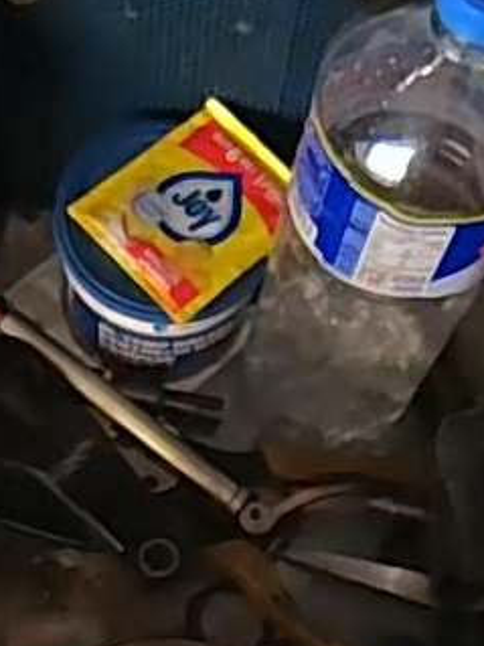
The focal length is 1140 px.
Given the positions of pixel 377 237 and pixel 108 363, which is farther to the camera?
pixel 108 363

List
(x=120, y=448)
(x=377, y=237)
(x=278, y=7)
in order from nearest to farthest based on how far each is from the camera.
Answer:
1. (x=377, y=237)
2. (x=278, y=7)
3. (x=120, y=448)

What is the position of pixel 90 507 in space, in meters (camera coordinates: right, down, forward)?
(-0.072, 0.088, 0.538)

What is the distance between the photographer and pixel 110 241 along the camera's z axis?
532 mm

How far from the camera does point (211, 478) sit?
559 mm

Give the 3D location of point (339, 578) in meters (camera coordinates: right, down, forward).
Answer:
(0.049, 0.128, 0.572)

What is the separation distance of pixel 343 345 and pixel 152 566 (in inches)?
6.17

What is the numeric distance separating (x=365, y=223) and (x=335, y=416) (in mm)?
214

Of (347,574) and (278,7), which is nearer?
(278,7)

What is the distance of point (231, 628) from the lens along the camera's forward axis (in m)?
0.555

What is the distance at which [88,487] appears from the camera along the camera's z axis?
544 mm

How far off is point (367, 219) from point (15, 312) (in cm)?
24.5

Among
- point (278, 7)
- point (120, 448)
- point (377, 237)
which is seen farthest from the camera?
point (120, 448)

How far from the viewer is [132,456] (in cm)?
57.2

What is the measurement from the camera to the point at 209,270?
53.3 cm

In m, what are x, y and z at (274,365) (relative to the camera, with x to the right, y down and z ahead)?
(0.017, 0.022, 0.598)

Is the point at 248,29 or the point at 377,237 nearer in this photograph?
the point at 377,237

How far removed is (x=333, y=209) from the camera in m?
0.415

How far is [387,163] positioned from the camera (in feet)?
1.305

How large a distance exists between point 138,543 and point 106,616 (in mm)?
44

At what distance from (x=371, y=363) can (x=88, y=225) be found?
0.558 feet

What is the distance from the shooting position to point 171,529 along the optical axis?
55.9 cm

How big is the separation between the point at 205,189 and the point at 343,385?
0.132 m
